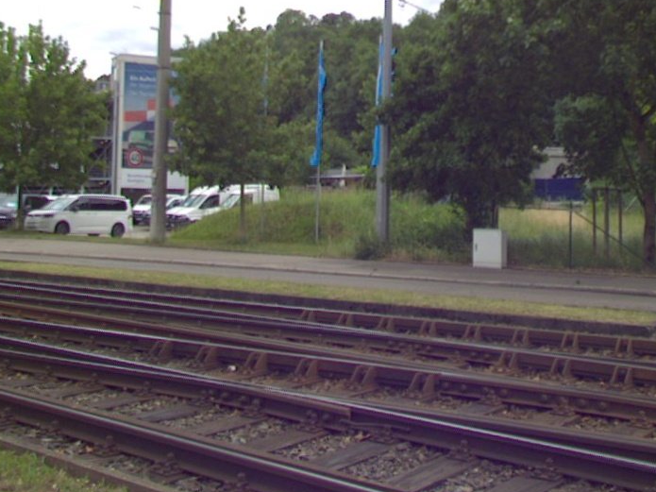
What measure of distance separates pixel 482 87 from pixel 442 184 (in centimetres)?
539

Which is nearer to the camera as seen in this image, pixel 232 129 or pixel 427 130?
pixel 427 130

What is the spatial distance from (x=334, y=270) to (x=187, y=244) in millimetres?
12646

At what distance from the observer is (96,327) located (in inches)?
458

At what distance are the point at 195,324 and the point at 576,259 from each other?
14487mm

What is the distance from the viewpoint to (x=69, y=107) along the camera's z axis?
37.9 m

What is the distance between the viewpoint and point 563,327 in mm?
11820

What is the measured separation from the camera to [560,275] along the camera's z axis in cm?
2235

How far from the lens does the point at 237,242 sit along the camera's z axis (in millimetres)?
31343

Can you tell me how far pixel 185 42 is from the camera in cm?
3239

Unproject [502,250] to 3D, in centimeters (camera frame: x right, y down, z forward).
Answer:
(437, 11, 2360)

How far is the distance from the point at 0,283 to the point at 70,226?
26024mm

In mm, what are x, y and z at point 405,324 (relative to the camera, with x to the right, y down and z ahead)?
(967, 934, 11881)

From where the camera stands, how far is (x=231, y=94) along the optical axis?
96.7ft

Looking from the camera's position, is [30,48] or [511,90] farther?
[30,48]

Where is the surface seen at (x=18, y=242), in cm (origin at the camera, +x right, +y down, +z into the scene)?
(-1162, -19, 3582)

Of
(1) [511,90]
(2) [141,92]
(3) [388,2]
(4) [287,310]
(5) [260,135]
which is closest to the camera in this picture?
(4) [287,310]

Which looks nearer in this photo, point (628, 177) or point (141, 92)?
point (628, 177)

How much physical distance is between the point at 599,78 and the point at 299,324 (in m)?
11.2

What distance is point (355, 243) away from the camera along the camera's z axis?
88.7 ft

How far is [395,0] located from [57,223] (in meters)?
20.9

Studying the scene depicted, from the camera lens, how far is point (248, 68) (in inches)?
1205

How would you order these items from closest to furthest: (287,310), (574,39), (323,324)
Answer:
(323,324) < (287,310) < (574,39)
